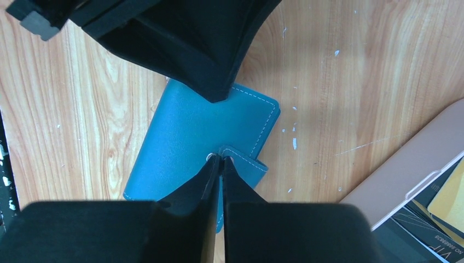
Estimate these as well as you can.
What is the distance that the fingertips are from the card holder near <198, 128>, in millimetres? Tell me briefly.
Estimated at 25 mm.
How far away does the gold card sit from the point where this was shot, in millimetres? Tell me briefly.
162 mm, roughly.
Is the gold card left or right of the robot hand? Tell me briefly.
Right for the gold card.
